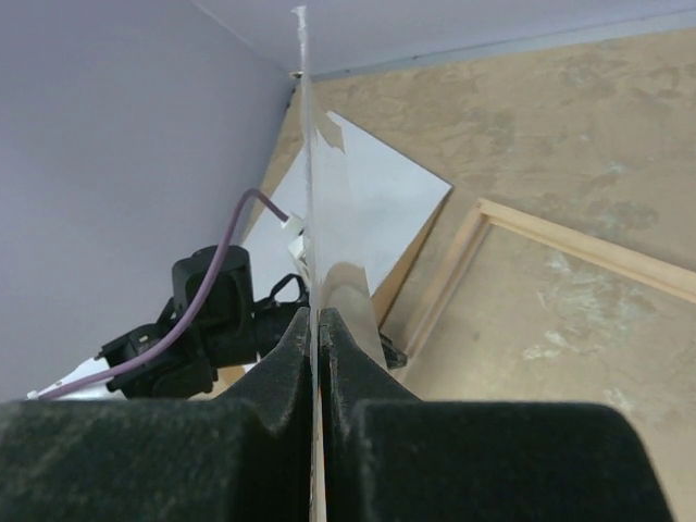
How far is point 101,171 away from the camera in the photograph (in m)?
0.695

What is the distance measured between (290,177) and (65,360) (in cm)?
45.6

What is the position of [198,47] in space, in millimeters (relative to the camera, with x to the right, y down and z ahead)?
(-248, -353, 771)

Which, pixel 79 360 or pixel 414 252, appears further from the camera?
pixel 79 360

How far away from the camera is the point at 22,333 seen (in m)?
0.653

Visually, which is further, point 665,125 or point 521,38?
point 521,38

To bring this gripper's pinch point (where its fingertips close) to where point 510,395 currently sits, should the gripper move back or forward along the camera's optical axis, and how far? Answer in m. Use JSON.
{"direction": "forward", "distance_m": 0.310}

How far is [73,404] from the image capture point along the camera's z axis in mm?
33

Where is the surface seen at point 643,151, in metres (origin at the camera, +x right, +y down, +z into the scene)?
(0.269, -0.100, 0.444)

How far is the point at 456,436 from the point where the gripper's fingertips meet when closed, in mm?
118

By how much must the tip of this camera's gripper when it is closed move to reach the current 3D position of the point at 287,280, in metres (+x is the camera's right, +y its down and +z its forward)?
(-0.060, 0.004, 0.387)

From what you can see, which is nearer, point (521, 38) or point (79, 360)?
point (521, 38)

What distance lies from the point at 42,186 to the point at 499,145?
2.010 feet

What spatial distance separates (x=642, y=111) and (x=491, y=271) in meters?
0.202

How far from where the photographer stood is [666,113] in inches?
17.35

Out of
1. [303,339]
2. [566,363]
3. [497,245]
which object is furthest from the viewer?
[497,245]

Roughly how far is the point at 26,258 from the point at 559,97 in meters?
0.714

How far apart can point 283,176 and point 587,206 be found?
48.8cm

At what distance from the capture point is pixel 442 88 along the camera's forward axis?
24.54 inches

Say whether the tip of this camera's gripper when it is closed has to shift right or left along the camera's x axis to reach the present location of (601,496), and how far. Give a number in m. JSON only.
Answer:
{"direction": "right", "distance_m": 0.026}

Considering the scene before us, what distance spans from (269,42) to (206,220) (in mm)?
323

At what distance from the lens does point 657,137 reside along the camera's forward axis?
0.439 metres

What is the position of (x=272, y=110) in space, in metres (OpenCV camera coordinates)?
(-0.143, -0.283, 0.884)

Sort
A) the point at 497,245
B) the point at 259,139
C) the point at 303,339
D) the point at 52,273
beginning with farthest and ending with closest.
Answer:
1. the point at 259,139
2. the point at 52,273
3. the point at 497,245
4. the point at 303,339

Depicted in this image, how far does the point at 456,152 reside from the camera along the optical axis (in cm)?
58.0

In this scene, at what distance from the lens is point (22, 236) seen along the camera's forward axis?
25.01 inches

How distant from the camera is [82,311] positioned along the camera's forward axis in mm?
706
